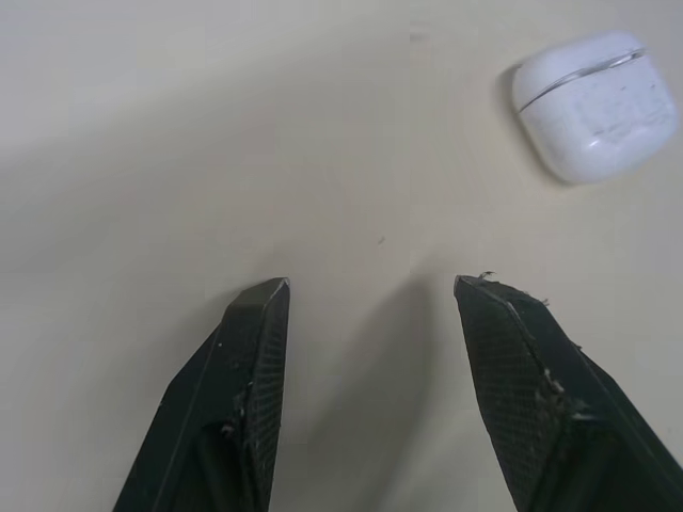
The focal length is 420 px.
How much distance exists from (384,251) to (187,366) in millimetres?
60

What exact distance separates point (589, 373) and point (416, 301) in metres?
0.050

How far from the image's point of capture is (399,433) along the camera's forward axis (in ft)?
0.322

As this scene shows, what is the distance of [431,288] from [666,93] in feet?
0.323

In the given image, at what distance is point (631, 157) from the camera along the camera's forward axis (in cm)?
12.4

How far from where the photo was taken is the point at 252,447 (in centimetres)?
6.3

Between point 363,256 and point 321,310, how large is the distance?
0.018 meters

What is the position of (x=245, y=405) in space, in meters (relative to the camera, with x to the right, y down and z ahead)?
(-0.014, 0.022, 0.062)

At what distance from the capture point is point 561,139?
12.4cm

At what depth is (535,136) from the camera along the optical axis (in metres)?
0.131

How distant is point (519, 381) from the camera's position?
0.069 metres

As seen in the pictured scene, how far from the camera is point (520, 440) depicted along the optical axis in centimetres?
6.9

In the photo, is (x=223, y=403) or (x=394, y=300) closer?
(x=223, y=403)

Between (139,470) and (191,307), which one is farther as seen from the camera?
(191,307)

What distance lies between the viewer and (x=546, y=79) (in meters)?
0.123

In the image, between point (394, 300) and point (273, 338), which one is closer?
point (273, 338)

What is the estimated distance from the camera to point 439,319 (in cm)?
11.0

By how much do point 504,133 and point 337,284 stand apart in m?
0.078

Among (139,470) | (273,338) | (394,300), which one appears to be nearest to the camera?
(139,470)

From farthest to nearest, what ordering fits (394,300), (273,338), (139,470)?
(394,300), (273,338), (139,470)

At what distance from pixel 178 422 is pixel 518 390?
2.11 inches

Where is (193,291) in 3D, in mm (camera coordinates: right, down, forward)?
(-34, 8, 96)

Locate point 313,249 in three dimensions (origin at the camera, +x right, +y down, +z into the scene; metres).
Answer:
(-0.007, -0.002, 0.106)
